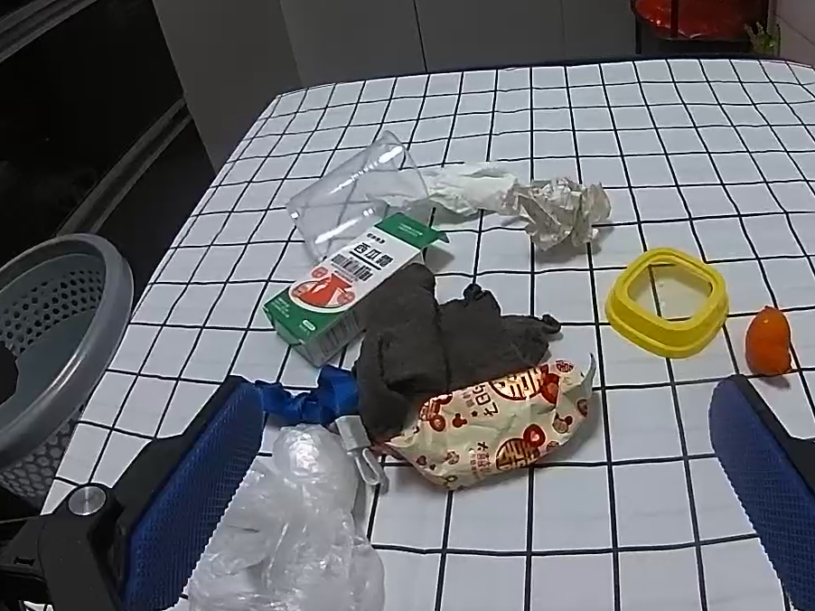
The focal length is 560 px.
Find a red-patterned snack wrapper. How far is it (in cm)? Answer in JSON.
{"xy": [501, 425], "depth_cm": 25.5}
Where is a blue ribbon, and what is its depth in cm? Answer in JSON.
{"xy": [335, 397], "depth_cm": 27.3}
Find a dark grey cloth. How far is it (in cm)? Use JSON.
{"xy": [426, 348], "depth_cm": 28.9}
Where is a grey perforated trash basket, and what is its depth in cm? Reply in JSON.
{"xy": [59, 303], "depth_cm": 46.8}
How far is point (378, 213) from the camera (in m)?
0.418
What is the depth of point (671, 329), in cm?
29.8
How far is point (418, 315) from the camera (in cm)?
30.3
